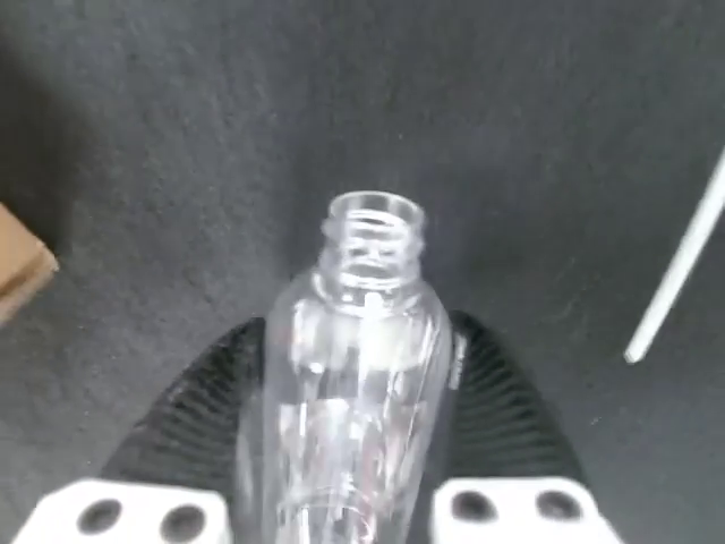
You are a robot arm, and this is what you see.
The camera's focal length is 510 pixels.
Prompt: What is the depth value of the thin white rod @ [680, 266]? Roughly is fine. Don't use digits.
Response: twelve centimetres

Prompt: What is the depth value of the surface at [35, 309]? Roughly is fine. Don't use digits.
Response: fourteen centimetres

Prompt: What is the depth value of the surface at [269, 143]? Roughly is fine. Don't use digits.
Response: eleven centimetres

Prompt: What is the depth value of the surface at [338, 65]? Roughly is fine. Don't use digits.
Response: eleven centimetres

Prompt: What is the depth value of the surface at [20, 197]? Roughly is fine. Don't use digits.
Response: thirteen centimetres

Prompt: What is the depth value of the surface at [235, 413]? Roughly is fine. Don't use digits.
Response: ten centimetres

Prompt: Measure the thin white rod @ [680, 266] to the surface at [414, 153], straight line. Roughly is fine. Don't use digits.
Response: seven centimetres

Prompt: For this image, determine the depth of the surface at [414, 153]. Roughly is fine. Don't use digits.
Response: eleven centimetres

